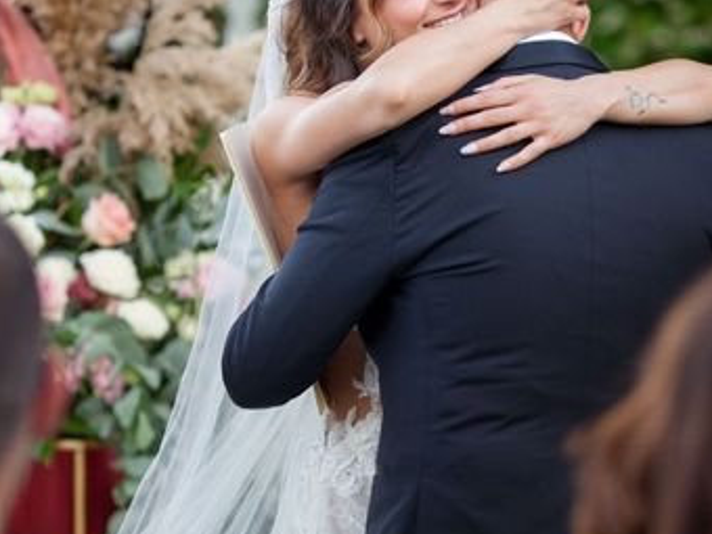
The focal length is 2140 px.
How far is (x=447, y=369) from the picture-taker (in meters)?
2.96

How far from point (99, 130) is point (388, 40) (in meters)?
1.84

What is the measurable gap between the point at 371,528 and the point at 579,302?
1.50 feet

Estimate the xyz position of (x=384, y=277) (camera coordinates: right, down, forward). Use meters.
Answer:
(0.04, 0.01, 2.96)

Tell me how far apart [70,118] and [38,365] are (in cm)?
332

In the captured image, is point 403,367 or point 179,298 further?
point 179,298

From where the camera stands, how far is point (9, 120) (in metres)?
4.96

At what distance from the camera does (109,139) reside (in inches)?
202

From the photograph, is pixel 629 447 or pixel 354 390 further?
pixel 354 390

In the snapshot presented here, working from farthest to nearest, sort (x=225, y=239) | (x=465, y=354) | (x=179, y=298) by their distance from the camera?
1. (x=179, y=298)
2. (x=225, y=239)
3. (x=465, y=354)

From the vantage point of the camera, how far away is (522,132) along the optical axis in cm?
295

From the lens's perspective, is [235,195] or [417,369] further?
[235,195]

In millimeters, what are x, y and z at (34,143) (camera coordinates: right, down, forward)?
(-743, -286, 4990)

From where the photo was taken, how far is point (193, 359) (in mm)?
4053

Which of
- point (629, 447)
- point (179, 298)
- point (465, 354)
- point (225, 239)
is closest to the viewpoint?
point (629, 447)

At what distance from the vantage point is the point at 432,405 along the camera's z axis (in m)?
2.97

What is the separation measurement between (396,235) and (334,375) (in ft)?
1.81

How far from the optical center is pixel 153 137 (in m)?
4.99

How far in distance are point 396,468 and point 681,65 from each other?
74 cm

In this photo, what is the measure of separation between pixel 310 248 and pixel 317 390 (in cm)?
61

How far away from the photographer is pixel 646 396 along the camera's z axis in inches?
63.7

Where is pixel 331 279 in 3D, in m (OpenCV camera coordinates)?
(-0.03, 0.02, 2.94)

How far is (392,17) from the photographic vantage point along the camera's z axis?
131 inches
